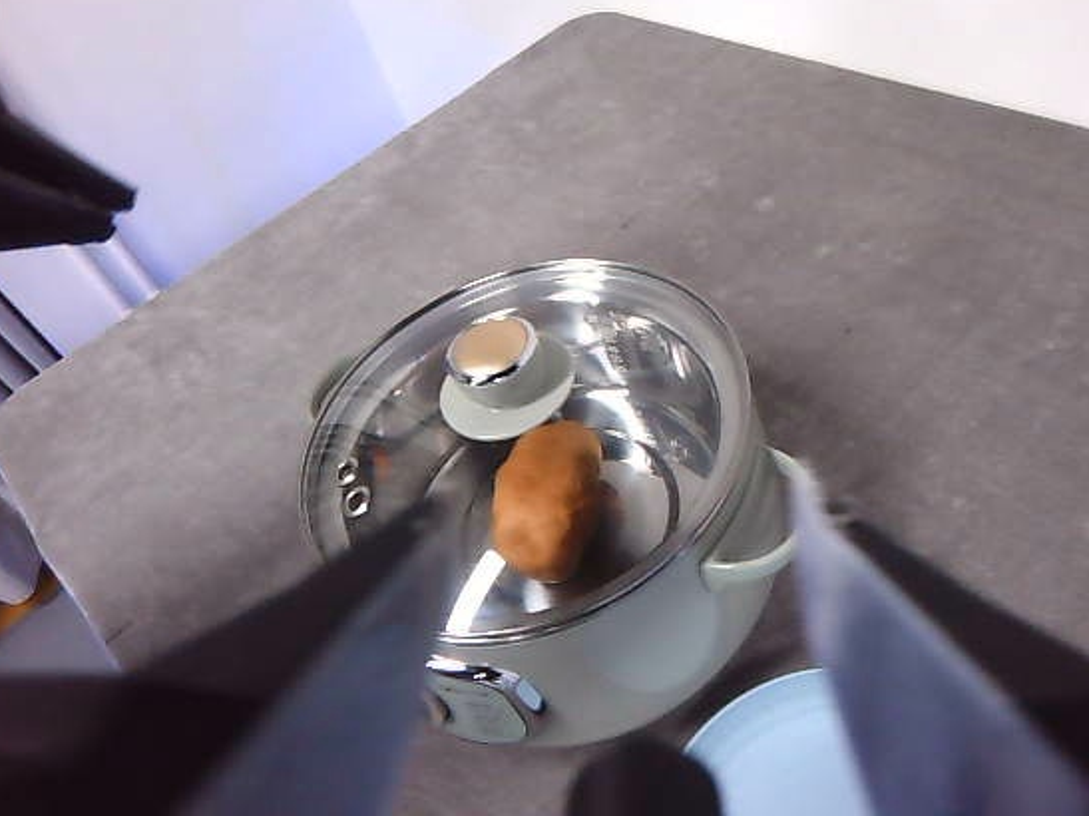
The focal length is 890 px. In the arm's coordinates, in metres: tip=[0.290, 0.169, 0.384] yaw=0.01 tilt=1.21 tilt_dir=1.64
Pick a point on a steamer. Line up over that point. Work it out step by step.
Steamer: at (634, 655)
Where the gripper would land: below the picture
Offset right in the picture ≈ -0.040 m
Offset up in the picture ≈ 0.125 m
Picture right, in the arm's axes = (cos(yaw), sin(yaw)) = (cos(0.01), sin(0.01)) = (1.000, 0.010)
Picture up, in the arm's axes = (-sin(yaw), cos(yaw)) = (-0.010, 1.000)
Move = offset right × picture right + offset up × picture up = -0.040 × (1.000, 0.010) + 0.125 × (-0.010, 1.000) = (-0.041, 0.125) m
Target = tip + move = (0.290, 0.169) + (-0.041, 0.125) = (0.249, 0.294) m
Distance to move = √((-0.041)² + 0.125²) = 0.132 m
Lined up before moving (within 0.02 m)? 0.132 ≥ 0.02, so no
